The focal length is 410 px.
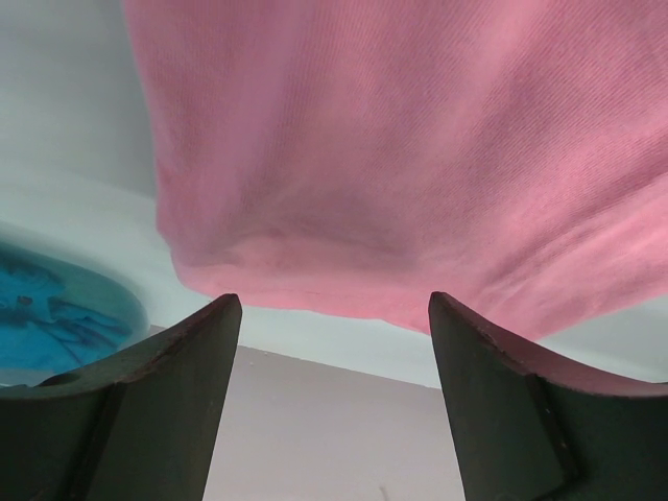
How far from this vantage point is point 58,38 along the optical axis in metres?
0.103

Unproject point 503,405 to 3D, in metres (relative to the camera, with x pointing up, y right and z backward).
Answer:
(-0.032, 0.035, -0.085)

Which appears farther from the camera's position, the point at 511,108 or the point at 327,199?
the point at 327,199

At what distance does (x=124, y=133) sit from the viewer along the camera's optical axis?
13.4 cm

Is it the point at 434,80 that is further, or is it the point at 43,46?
the point at 43,46

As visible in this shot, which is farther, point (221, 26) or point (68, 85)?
point (68, 85)

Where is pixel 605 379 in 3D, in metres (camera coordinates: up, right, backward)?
(-0.023, 0.048, -0.073)

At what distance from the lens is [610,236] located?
12.8 cm

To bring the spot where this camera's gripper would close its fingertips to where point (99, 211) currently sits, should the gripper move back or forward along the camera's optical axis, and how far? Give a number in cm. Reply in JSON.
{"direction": "forward", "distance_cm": 3.2}

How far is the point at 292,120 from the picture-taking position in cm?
9.9

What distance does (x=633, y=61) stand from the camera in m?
0.079

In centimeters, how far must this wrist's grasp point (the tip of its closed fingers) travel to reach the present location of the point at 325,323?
13.6

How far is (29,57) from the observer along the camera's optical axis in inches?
4.33

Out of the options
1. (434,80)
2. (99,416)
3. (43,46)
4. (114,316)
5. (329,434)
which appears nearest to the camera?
(99,416)

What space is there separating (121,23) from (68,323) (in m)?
0.287

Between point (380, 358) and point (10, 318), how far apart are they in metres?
0.270

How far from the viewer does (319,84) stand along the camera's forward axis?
89 millimetres

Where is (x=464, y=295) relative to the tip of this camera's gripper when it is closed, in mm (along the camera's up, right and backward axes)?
(-1, 58, -29)

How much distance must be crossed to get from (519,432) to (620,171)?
0.228ft

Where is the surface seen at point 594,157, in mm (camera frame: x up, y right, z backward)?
(23, 62, -97)

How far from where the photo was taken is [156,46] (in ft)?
0.302

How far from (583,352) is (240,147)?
0.840 ft

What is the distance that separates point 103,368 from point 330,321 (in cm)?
20.2

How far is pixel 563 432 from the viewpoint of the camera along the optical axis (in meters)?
0.062

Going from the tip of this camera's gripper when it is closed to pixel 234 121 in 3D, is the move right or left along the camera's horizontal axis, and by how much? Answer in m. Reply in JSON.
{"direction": "left", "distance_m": 0.025}

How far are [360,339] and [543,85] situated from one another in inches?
9.69

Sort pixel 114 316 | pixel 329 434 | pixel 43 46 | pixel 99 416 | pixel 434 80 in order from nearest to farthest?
pixel 99 416
pixel 434 80
pixel 43 46
pixel 114 316
pixel 329 434
